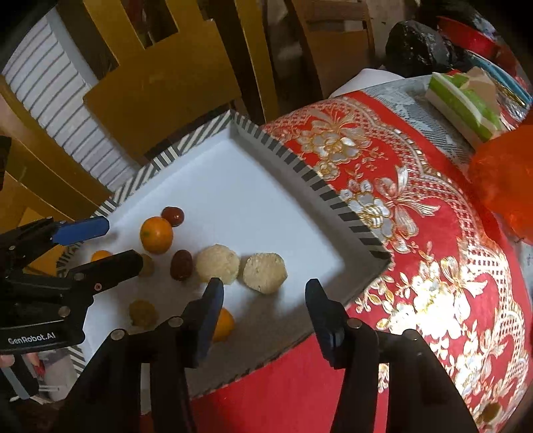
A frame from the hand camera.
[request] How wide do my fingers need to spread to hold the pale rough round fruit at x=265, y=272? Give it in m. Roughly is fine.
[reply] The pale rough round fruit at x=265, y=272: about 0.03 m.
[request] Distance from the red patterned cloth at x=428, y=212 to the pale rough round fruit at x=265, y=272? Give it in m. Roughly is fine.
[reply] Around 0.17 m.
